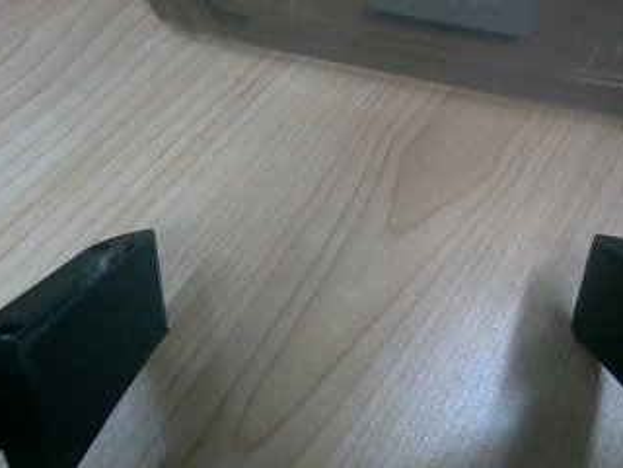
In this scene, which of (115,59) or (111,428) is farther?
(115,59)

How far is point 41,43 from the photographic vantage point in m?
0.135

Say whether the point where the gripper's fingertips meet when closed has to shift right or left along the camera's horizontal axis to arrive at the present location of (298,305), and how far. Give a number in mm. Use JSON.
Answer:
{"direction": "left", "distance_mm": 18}

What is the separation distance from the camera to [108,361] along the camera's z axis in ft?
0.225

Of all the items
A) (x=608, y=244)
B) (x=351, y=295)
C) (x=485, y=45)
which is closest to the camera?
(x=608, y=244)

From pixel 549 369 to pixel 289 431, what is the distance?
0.186 ft

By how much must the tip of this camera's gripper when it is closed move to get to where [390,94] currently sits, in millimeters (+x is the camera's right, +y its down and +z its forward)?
(8, -47, 8)

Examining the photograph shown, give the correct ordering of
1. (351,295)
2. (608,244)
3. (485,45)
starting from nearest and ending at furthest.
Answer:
(608,244), (351,295), (485,45)

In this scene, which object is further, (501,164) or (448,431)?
(501,164)

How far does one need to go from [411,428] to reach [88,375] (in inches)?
2.38

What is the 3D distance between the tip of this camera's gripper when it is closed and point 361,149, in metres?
0.029

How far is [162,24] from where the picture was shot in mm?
137

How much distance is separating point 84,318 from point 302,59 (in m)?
0.097

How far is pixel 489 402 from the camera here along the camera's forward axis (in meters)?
0.086

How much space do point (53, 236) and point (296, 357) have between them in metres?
0.068

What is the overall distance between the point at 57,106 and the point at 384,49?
9.8 cm

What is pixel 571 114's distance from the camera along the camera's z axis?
0.115m

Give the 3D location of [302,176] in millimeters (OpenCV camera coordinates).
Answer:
(-2, -15, 111)

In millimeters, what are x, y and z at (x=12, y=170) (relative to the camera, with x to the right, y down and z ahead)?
(-80, -17, 115)

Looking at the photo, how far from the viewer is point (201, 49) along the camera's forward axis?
5.17 inches

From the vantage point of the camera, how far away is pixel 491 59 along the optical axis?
0.409 feet

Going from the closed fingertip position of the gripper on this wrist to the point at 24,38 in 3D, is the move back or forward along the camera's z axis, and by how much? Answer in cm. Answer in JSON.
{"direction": "forward", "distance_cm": 2.4}

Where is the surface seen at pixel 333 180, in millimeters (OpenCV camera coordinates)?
(6, -14, 110)

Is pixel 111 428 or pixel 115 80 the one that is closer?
pixel 111 428

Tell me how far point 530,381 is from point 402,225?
44 millimetres

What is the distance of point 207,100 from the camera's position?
123mm

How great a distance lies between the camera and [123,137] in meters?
0.118
